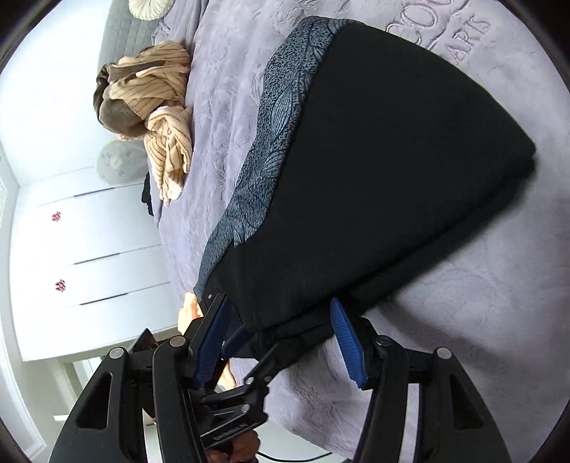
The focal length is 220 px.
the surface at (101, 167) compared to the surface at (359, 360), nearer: the surface at (359, 360)
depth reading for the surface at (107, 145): 145.7 cm
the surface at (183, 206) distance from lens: 51.4 cm
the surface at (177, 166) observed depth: 43.6 cm
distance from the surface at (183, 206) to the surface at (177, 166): 11.1 cm
